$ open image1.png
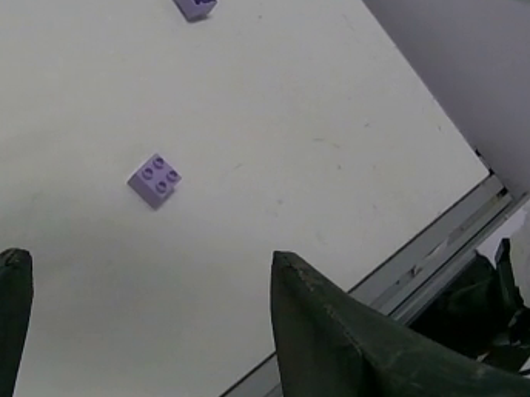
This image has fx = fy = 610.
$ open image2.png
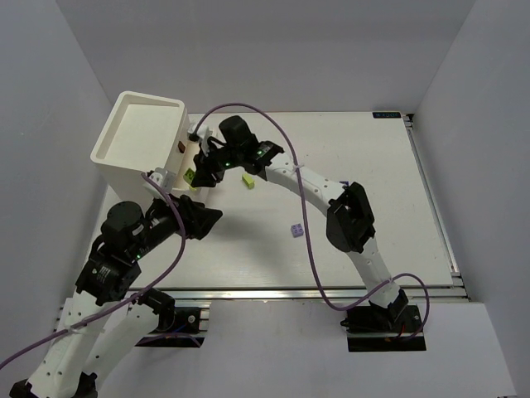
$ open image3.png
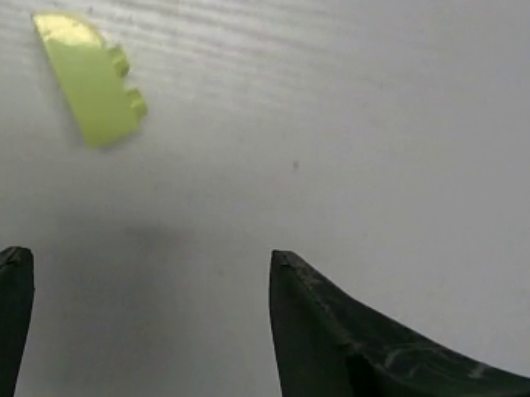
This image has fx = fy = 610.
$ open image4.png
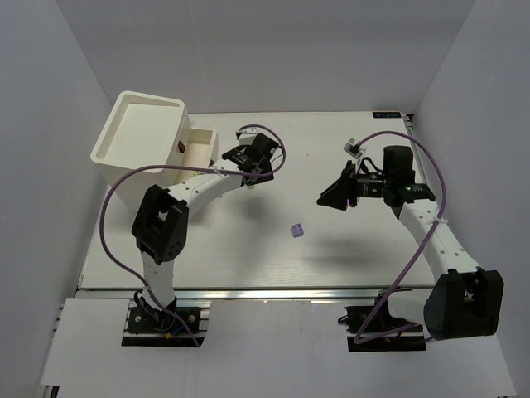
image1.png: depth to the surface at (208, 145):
576 mm
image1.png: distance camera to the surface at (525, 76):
802 mm
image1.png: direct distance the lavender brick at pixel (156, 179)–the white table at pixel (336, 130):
256 mm
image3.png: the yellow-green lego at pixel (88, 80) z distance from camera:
194 mm
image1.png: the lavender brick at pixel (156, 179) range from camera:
503 mm
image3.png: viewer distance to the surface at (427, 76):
255 mm
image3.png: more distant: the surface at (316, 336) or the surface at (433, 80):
The surface at (433, 80)
